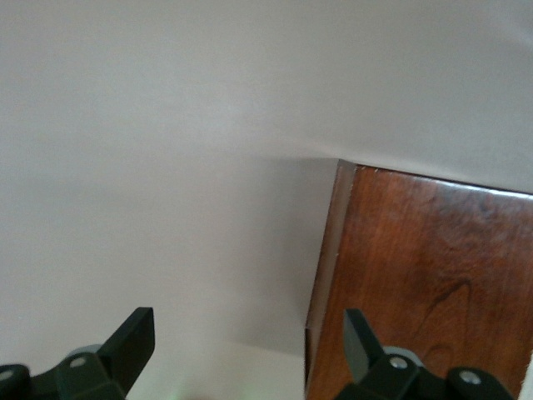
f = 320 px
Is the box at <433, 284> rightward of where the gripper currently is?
yes

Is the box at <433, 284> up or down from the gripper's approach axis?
down

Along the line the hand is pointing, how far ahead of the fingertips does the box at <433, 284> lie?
roughly 22.5 cm

